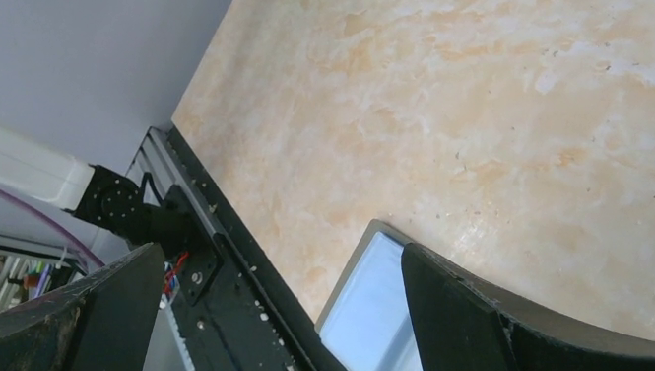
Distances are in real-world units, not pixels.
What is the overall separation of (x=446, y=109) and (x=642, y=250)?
0.157m

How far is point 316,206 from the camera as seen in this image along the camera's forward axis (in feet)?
1.310

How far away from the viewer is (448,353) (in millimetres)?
108

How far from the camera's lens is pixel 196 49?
2.456 ft

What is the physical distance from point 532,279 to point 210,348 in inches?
12.75

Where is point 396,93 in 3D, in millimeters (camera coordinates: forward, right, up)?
(375, 59, 79)

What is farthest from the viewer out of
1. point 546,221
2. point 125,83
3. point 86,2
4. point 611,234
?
point 125,83

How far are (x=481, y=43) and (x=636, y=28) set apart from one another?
96mm

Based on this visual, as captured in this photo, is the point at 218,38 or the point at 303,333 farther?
the point at 218,38

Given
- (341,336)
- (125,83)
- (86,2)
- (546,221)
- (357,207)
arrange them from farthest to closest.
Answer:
(125,83), (86,2), (357,207), (341,336), (546,221)

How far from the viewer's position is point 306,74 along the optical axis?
47.5 centimetres

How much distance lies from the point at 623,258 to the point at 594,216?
0.085ft

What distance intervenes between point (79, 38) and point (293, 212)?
1.615 ft

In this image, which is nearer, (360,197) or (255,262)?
(360,197)

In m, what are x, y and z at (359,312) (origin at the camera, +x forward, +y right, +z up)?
(0.309, 0.022, -0.091)

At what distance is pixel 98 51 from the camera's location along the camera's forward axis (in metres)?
0.665

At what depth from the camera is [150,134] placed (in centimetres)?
75.6

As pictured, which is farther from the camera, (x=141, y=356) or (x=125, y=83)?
(x=125, y=83)

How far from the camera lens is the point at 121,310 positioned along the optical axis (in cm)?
10.5

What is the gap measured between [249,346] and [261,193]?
16.0 cm

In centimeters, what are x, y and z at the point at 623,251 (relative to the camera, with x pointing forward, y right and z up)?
(23.1, 15.3, -3.4)

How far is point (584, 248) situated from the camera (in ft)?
0.798

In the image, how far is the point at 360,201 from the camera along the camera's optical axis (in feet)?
1.198
